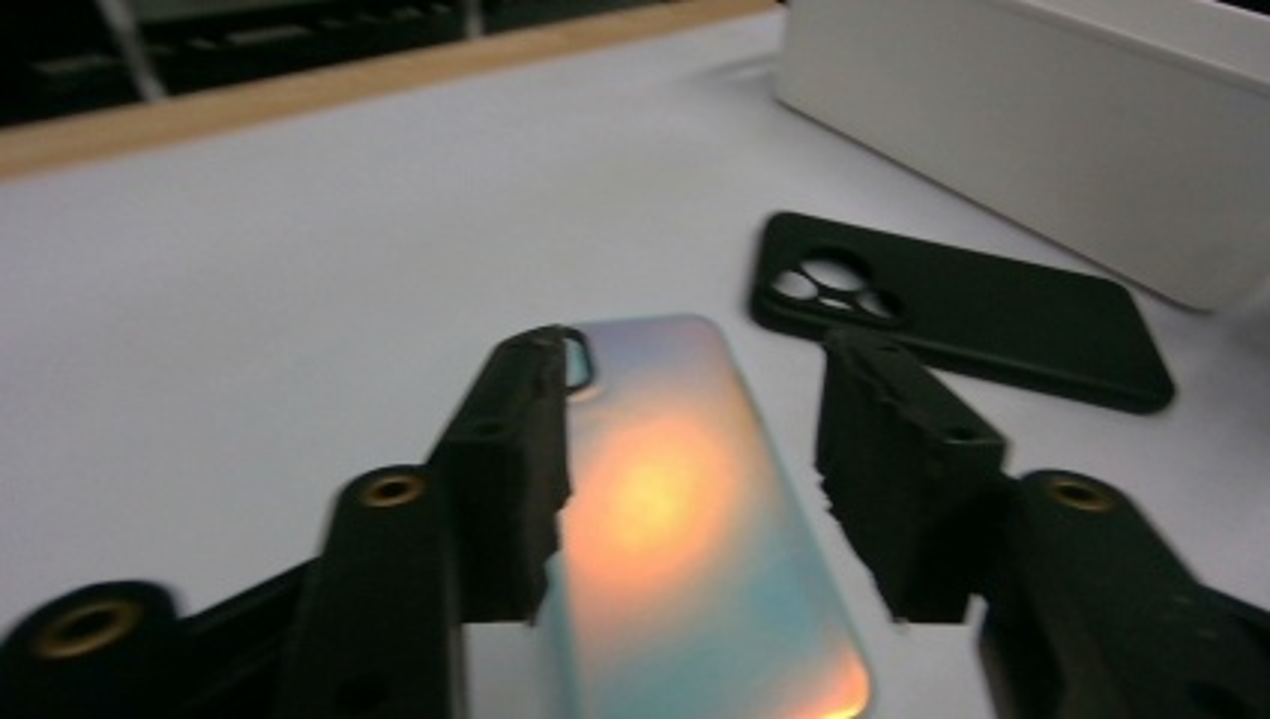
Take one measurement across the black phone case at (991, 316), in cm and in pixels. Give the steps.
Actual span: about 16.1 cm
Edges: (759, 264), (1156, 354)
Apparent span = sqrt((1156 - 759)^2 + (354 - 264)^2) = 407 px
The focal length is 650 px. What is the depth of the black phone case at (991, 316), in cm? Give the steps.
Depth = focal length * actual span / apparent span = 650 * 16.1 / 407 = 25.7 cm
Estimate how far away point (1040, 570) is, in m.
0.062
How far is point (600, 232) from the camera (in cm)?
29.7
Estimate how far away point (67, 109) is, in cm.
147.7
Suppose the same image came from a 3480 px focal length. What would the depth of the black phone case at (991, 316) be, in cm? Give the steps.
Depth = focal length * actual span / apparent span = 3480 * 16.1 / 407 = 137.7 cm
